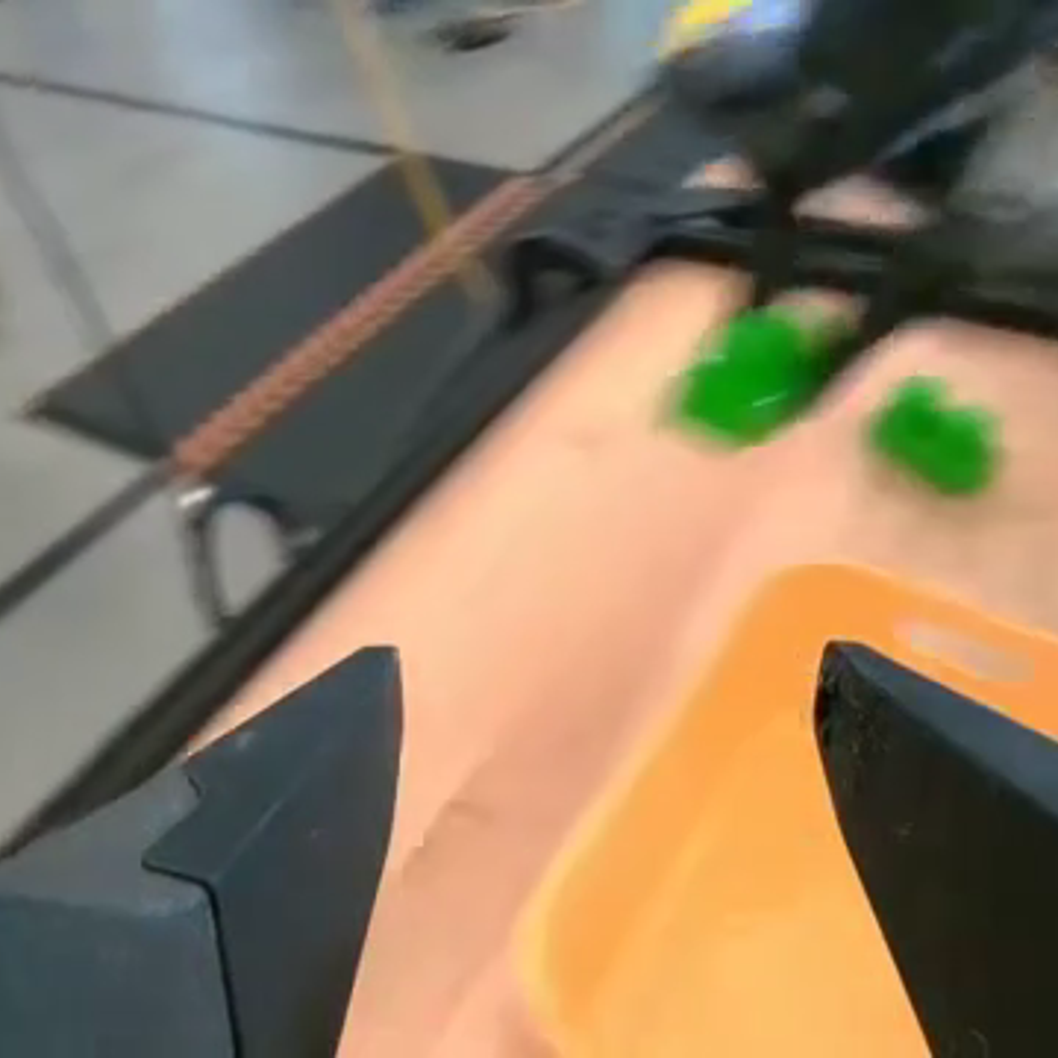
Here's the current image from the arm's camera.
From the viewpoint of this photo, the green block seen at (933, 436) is 19.5 inches away.
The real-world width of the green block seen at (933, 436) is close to 1.6 inches.
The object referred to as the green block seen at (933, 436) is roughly 2.5 inches long.
